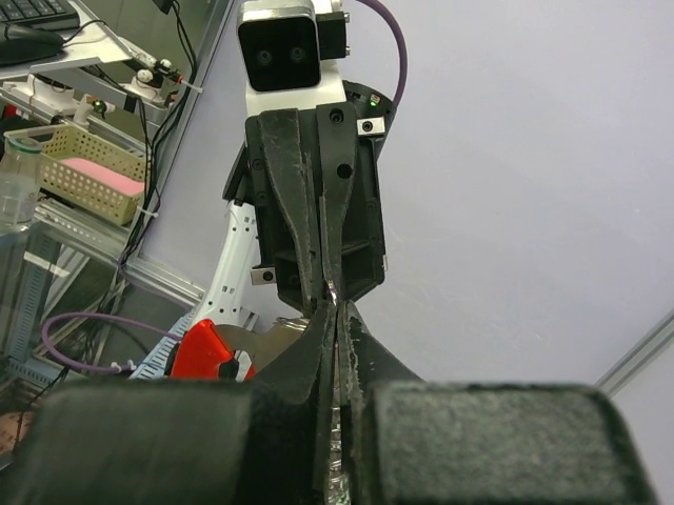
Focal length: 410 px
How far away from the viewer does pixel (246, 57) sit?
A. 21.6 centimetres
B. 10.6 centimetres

A

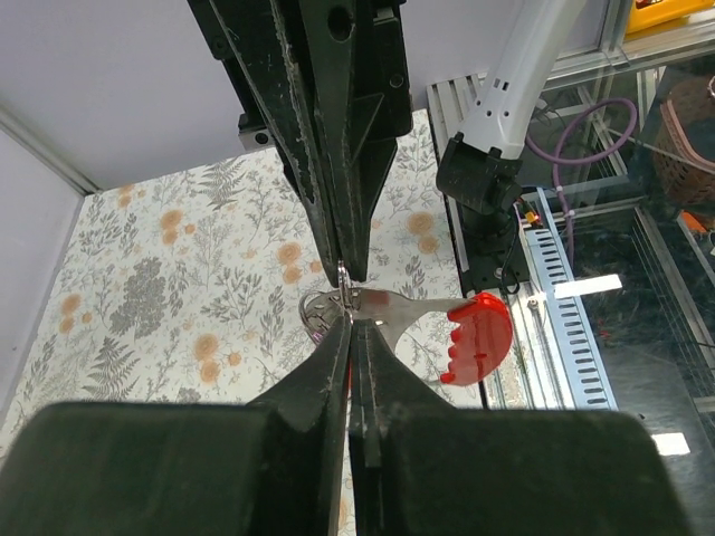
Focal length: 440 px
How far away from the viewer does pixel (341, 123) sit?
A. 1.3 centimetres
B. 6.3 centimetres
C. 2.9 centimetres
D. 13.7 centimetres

D

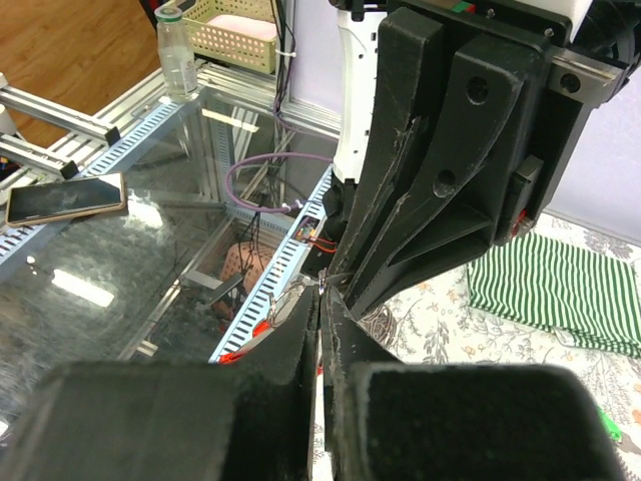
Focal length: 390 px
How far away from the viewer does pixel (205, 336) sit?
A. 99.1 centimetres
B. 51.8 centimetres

B

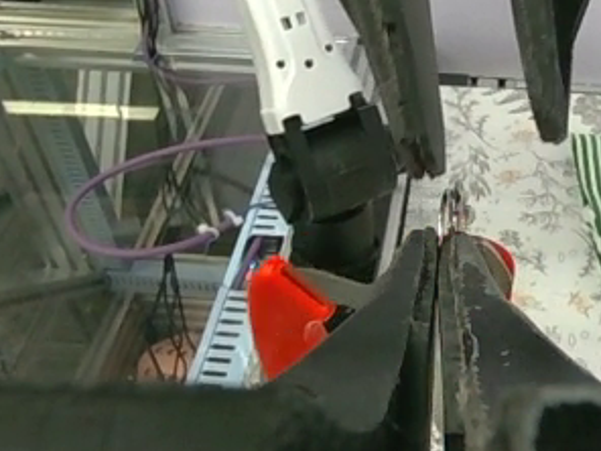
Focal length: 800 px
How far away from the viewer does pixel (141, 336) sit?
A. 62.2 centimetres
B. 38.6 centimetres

A

